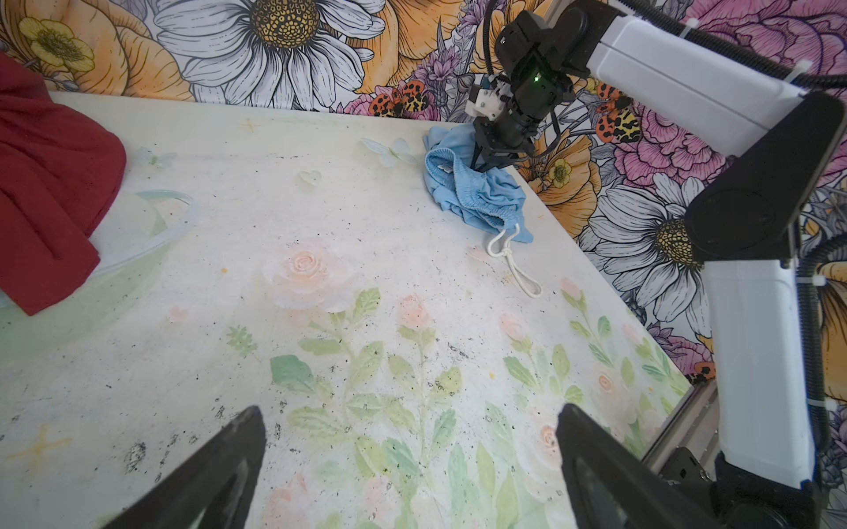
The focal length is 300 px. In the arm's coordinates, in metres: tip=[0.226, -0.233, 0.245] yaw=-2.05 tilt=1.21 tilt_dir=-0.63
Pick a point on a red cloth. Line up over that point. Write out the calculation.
Red cloth: at (63, 160)
Where the gripper would land: (316, 495)
Error right in the picture: about -0.312 m
Error up in the picture: about 0.251 m
Picture right, in the arm's axes = (cos(yaw), sin(yaw)) = (cos(-2.05), sin(-2.05)) = (-0.461, -0.887)
Picture up, in the arm's axes = (-sin(yaw), cos(yaw)) = (0.887, -0.461)
Move = error right * picture right + error up * picture up = -0.312 * (-0.461, -0.887) + 0.251 * (0.887, -0.461) = (0.366, 0.161) m
New position = tip + move = (0.226, -0.233) + (0.366, 0.161) = (0.592, -0.072) m
Distance to move = sqrt(0.366^2 + 0.161^2) = 0.400 m
Lined up to begin with (within 0.02 m)? 0.400 >= 0.02, so no
